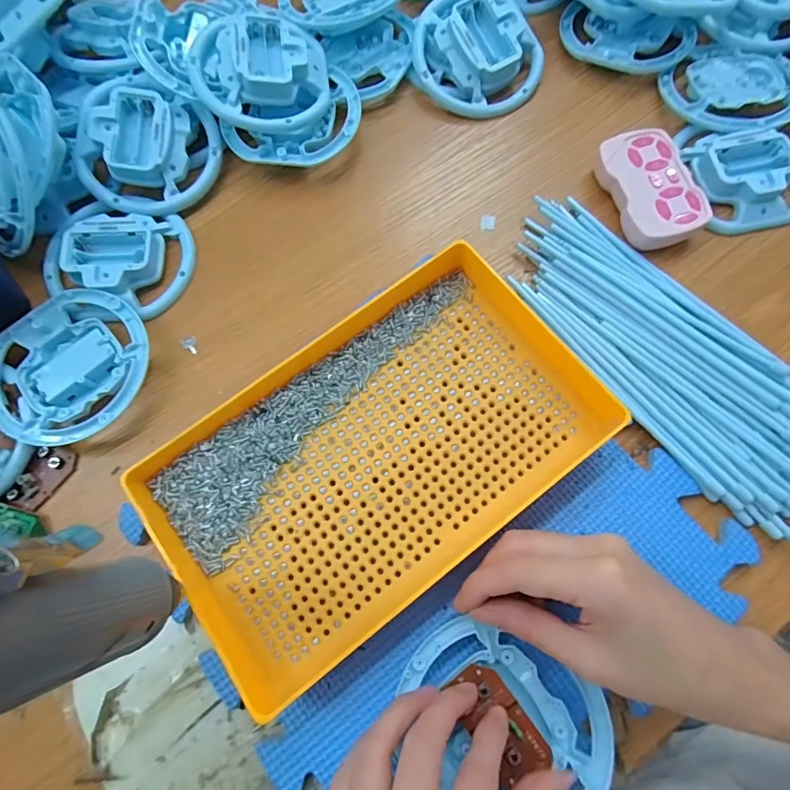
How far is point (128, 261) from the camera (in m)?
0.321
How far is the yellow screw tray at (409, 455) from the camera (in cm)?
27.2
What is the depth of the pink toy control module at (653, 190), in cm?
33.2
